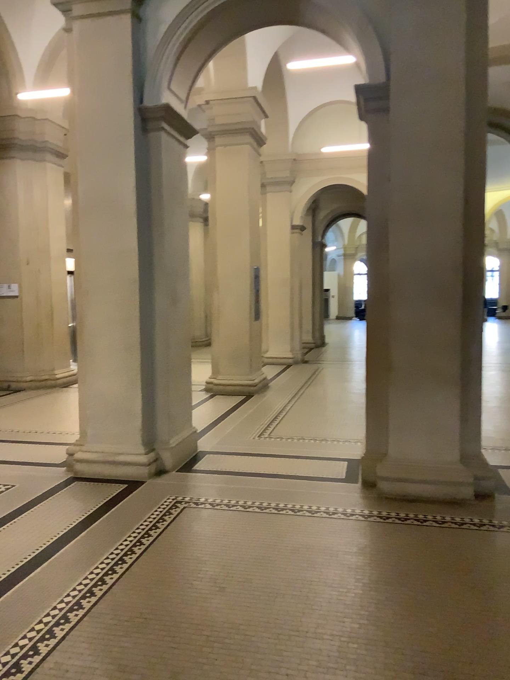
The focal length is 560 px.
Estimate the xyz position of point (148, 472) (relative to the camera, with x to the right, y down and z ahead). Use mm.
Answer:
(-906, 1209, 4859)

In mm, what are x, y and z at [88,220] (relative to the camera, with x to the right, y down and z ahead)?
(-1444, -973, 4898)

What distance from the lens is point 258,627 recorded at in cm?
266

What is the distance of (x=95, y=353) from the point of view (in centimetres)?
493

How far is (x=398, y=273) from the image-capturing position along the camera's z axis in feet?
14.4

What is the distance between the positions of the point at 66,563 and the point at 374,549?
6.00ft

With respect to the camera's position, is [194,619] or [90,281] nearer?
[194,619]

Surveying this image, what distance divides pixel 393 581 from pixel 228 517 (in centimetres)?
128

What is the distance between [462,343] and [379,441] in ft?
3.33

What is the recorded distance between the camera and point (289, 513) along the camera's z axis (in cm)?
401

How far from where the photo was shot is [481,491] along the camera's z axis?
4.27m

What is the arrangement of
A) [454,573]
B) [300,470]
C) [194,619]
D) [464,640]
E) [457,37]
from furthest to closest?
1. [300,470]
2. [457,37]
3. [454,573]
4. [194,619]
5. [464,640]

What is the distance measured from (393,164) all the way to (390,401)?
6.04 feet

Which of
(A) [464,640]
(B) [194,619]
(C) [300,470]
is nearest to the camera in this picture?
(A) [464,640]

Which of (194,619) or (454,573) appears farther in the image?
(454,573)

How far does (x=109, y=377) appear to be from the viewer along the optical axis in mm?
4961

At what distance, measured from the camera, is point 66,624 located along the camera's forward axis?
8.79ft

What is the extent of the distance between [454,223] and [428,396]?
133 centimetres

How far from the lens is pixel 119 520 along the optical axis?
3.88 meters

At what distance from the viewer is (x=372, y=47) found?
4.37 meters

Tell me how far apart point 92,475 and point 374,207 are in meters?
3.23

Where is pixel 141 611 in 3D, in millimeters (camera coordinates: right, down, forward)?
(-559, 1375, 2785)

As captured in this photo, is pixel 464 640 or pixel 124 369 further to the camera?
pixel 124 369
